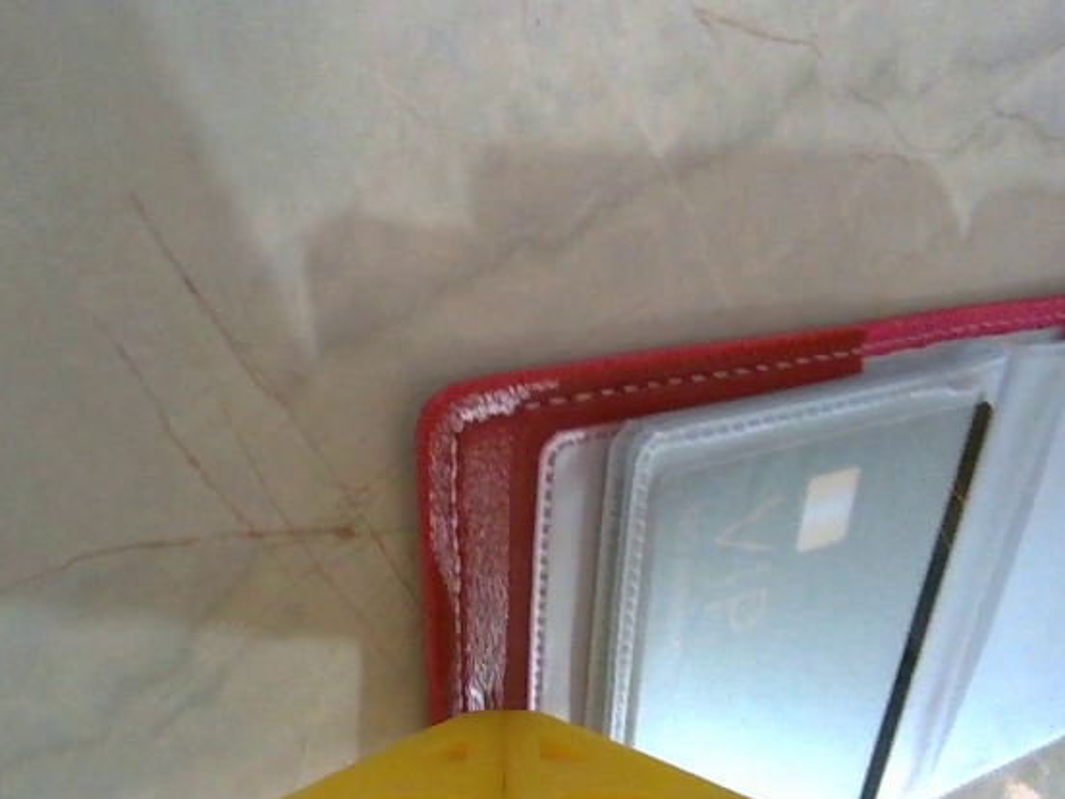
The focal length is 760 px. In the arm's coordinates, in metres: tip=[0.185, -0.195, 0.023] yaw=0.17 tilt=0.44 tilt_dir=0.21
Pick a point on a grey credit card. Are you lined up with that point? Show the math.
Grey credit card: pixel (799, 599)
Going straight down, the gripper lands at: (474, 704)
Gap right in the image ≈ 0.044 m
Gap up in the image ≈ 0.011 m
Image right, in the arm's axes = (cos(yaw), sin(yaw)) = (cos(0.17), sin(0.17)) = (0.986, 0.169)
Image up, in the arm's axes = (-sin(yaw), cos(yaw)) = (-0.169, 0.986)
Move = gap right × image right + gap up × image up = 0.044 × (0.986, 0.169) + 0.011 × (-0.169, 0.986) = (0.042, 0.018) m
Goal = tip + move = (0.185, -0.195) + (0.042, 0.018) = (0.227, -0.177) m
Length of the move = √(0.042² + 0.018²) = 0.046 m
Lined up (within 0.02 m)? 0.046 ≥ 0.02, so no
